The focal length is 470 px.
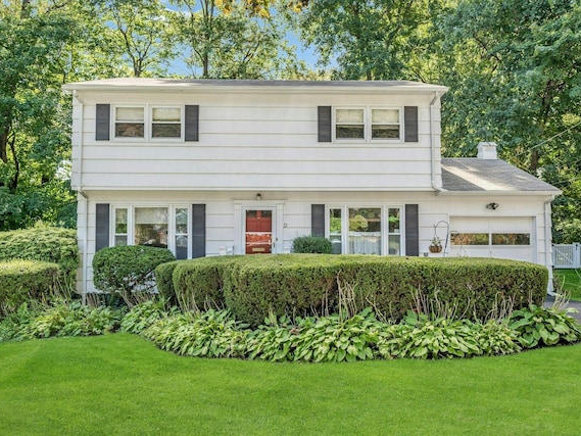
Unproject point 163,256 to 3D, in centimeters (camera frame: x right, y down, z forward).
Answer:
(-285, 88, 1053)

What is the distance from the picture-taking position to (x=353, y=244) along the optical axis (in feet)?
38.0

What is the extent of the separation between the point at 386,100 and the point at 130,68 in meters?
14.8

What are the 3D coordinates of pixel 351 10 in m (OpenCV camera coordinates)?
(2.79, -9.44, 21.16)

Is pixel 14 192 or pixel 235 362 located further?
pixel 14 192

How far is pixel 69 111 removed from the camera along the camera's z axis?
16966mm

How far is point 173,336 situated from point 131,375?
1279 millimetres

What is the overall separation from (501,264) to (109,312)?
6501mm

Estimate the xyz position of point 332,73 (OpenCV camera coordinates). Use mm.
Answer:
(1976, -6830, 21890)

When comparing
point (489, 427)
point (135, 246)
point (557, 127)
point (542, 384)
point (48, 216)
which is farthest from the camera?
point (557, 127)

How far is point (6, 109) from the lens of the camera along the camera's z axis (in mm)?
15665

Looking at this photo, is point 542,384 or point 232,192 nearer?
point 542,384

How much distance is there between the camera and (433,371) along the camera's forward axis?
16.5 ft

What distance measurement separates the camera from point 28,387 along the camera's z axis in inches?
191

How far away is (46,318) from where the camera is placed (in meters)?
7.71

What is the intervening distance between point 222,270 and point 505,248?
8180 millimetres

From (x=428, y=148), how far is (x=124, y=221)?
7649 millimetres

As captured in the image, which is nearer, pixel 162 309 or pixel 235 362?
pixel 235 362

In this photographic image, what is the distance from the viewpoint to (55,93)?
55.0 ft

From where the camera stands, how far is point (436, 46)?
20555 mm

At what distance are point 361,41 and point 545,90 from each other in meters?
7.92

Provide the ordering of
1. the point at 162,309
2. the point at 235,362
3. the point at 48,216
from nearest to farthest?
the point at 235,362 < the point at 162,309 < the point at 48,216

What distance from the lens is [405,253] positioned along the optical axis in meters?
11.4
